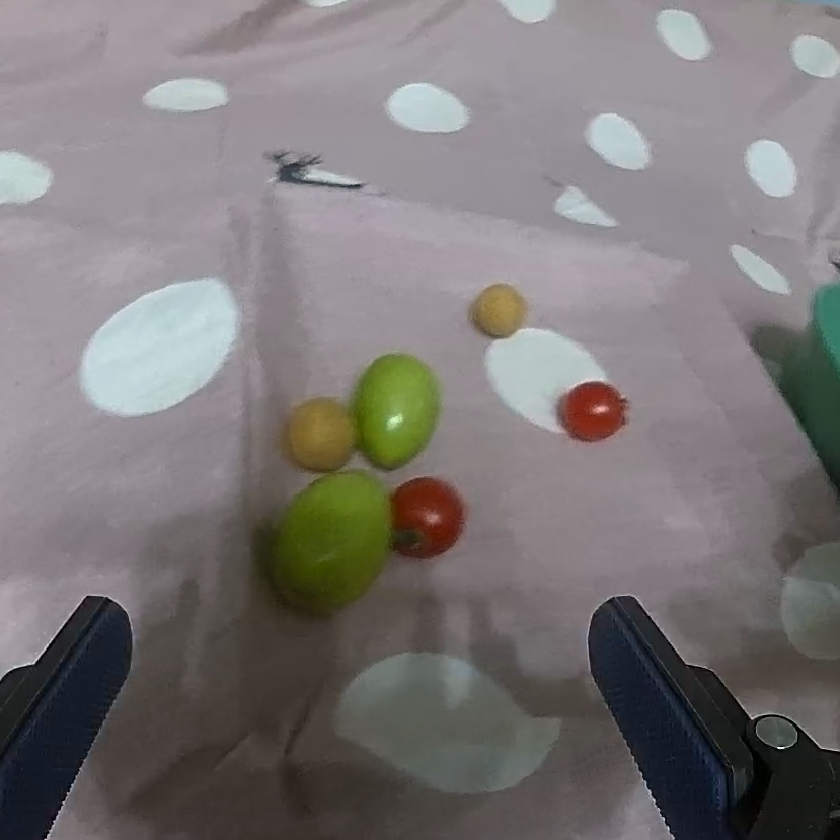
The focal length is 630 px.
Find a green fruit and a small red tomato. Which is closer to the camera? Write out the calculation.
Green fruit: pixel (398, 392), depth ~ 23.3 cm
Small red tomato: pixel (427, 512), depth ~ 20.8 cm
Compare the depths: 20.8 < 23.3
Closer: small red tomato
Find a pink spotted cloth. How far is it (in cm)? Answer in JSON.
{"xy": [10, 328], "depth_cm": 24.0}
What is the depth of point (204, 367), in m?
0.223
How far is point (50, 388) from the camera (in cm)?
22.4
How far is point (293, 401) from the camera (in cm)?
24.0
